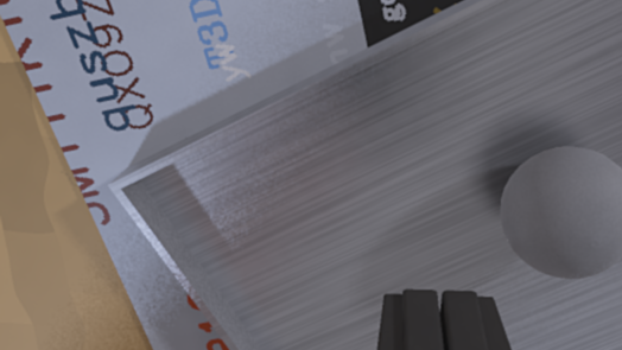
Find which of the ball @ [570, 212] and the tray @ [440, 165] is closer to the robot's fingertips.
(A) the tray
(B) the ball
B
